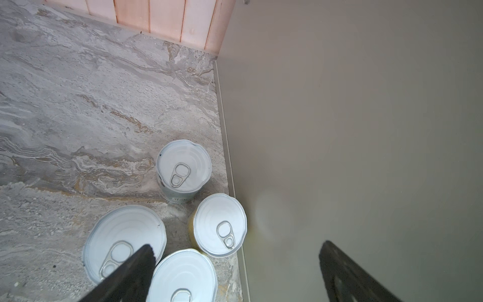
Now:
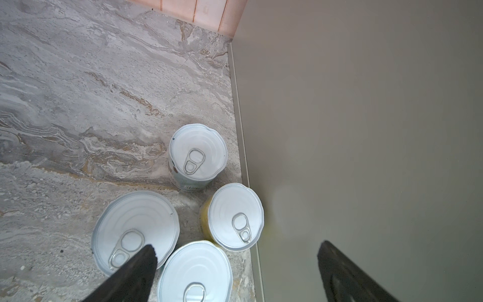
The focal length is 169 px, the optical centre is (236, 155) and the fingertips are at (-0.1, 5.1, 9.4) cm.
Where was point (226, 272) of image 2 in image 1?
[212, 278]
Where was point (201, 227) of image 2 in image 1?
[189, 236]
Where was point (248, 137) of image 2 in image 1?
[233, 148]
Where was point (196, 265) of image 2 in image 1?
[183, 272]
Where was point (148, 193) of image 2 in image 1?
[137, 207]
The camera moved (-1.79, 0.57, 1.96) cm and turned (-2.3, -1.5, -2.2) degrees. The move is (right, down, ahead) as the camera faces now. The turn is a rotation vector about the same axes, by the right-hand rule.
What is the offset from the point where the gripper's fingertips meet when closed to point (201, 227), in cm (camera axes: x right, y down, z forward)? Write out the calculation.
Same point in image 1: (189, 236)
Lens distortion: small
With the camera's turn undone = (189, 236) rotated by (2.3, 1.5, 2.2) degrees = (192, 226)
Disparity in x = 192 - 201 = -9 px, too small to triangulate
Depth ≈ 23.3 cm
Right of the camera ≈ -4.9 cm
Down from the camera ≈ 9.2 cm
Offset = (right, down, depth) - fingertips = (-4.9, 9.2, 23.3) - (-0.1, 5.1, 9.4) = (-4.8, 4.1, 13.9) cm
Is that point where the fingertips would close? no
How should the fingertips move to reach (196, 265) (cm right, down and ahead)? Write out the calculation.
Same point in image 1: (183, 272)
Lens distortion: small
With the camera's turn undone = (183, 272) rotated by (2.3, 1.5, 2.2) degrees = (185, 259)
Disparity in x = 185 - 196 = -11 px
Pixels from centre = 185 - 236 = -51 px
Depth = (focal length · move right - pixels from centre · move ahead) / disparity = (169 · (-1.79) - (-51) · 1.96) / (-11) = (-302.51 - (-99.96)) / (-11) = -202.55 / (-11) = 18.4 cm
Right of the camera ≈ -4.3 cm
Down from the camera ≈ 11.1 cm
Offset = (right, down, depth) - fingertips = (-4.3, 11.1, 18.4) - (-0.1, 5.1, 9.4) = (-4.2, 6.0, 9.0) cm
Is that point where the fingertips would close? no
